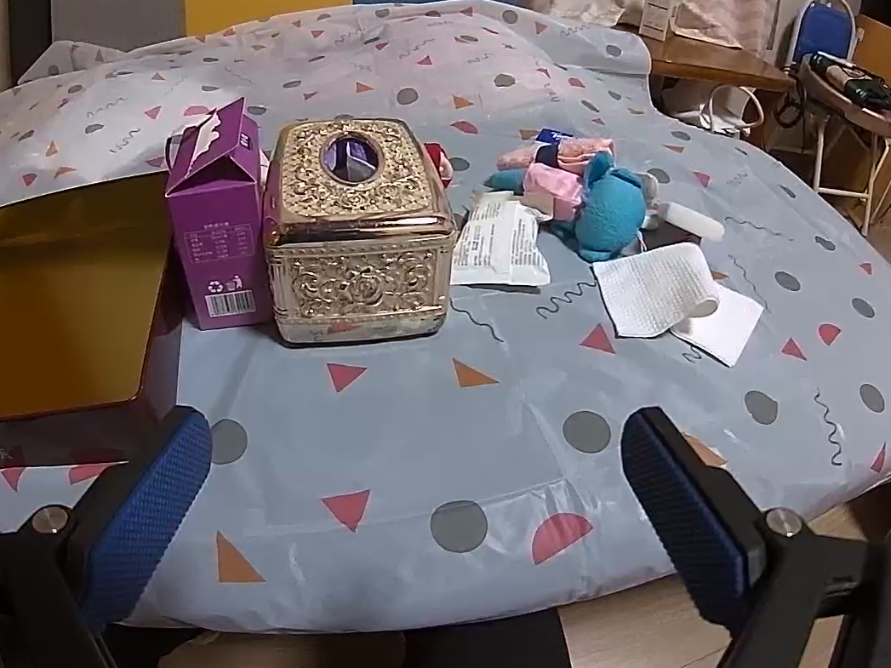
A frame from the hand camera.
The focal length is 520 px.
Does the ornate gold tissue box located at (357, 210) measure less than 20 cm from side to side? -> yes
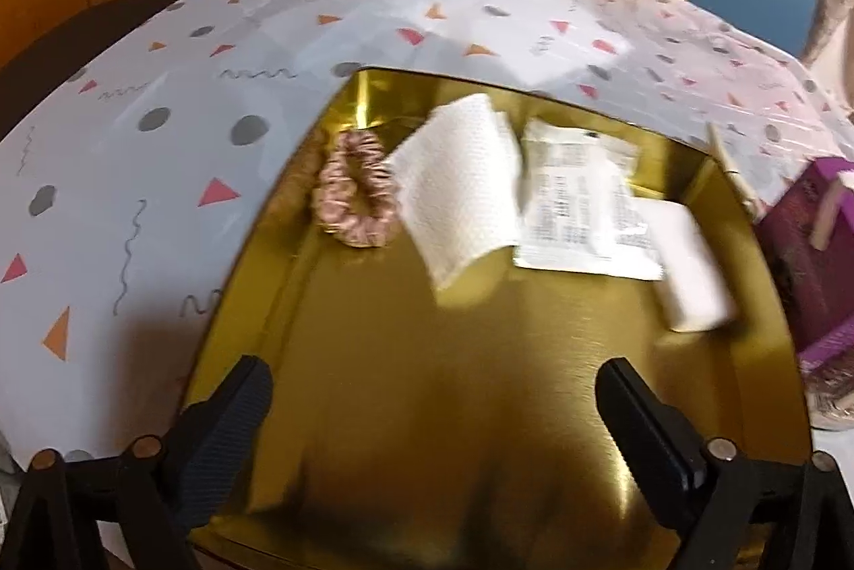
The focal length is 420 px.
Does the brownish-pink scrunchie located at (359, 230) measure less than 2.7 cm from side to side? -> no
